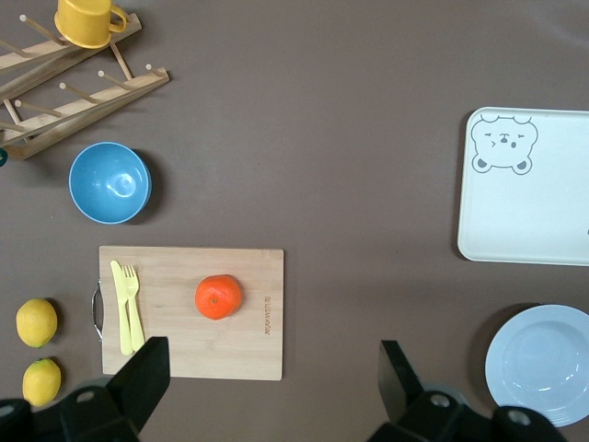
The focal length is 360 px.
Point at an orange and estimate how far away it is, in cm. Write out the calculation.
Position in the image: (217, 296)
Edges: (196, 303), (240, 289)
Size in pixels = sqrt((240 - 196)^2 + (303 - 289)^2) = 46 px
True size ≈ 7.4 cm
Distance = focal length * true size / size in pixels = 360 * 7.4 / 46 = 57.9 cm
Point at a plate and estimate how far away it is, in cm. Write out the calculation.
Position in the image: (525, 203)
Edges: (522, 261), (529, 109)
Size in pixels = sqrt((529 - 522)^2 + (261 - 109)^2) = 152 px
True size ≈ 26.7 cm
Distance = focal length * true size / size in pixels = 360 * 26.7 / 152 = 63.2 cm
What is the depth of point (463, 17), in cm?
60.7
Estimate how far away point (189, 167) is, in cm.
63.5
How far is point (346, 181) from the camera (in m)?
0.63
